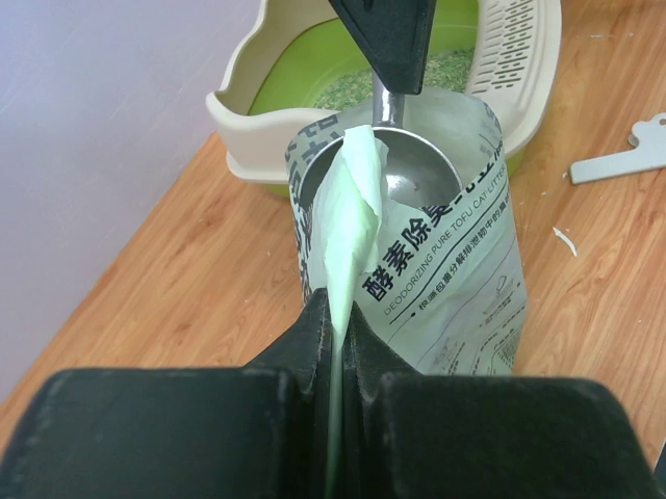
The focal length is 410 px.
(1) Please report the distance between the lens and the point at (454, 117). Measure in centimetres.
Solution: ~18.5 cm
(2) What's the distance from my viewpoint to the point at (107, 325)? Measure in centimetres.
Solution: ~58.6 cm
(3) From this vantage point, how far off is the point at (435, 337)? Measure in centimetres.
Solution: ~19.5 cm
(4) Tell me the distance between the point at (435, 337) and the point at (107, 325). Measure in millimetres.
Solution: ~552 mm
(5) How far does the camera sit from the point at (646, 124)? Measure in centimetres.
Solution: ~35.1 cm
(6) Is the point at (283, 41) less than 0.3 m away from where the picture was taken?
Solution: no
